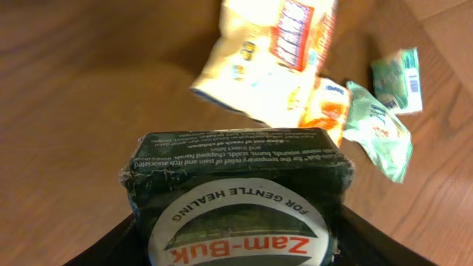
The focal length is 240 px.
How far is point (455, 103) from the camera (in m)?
0.37
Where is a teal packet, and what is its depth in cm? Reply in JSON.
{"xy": [375, 128], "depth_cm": 29.1}
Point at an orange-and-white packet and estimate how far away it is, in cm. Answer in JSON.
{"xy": [326, 114], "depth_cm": 27.5}
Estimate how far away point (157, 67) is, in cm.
25.0
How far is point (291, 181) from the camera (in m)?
0.06
